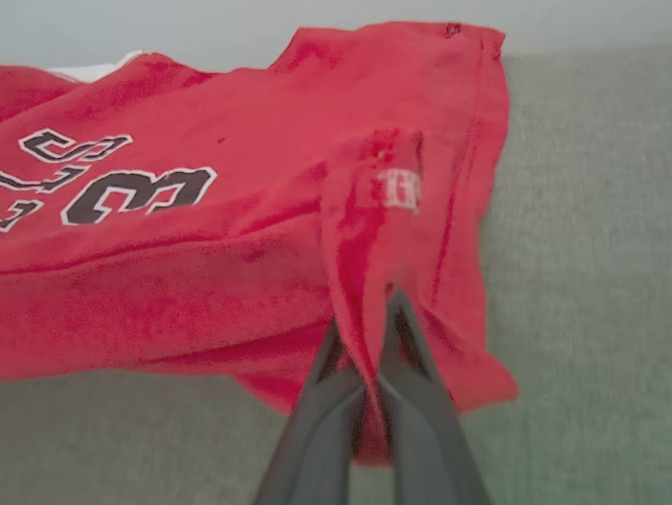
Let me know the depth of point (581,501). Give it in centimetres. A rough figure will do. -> 14 cm.
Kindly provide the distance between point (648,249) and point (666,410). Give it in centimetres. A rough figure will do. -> 6 cm.
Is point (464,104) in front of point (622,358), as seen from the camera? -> Nope.
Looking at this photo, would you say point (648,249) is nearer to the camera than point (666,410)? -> Nope.
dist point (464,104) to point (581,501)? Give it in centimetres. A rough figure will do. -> 18 cm.
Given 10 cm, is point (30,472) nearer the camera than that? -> Nope.
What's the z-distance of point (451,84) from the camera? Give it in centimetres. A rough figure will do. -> 26 cm.
